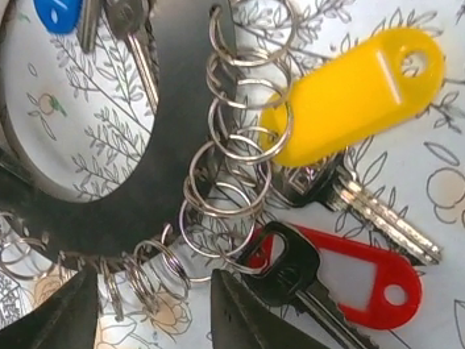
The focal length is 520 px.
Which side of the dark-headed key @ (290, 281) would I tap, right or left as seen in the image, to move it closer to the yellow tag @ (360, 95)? Left.
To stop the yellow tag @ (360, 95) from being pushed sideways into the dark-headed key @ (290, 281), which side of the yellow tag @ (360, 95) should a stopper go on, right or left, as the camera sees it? Left.
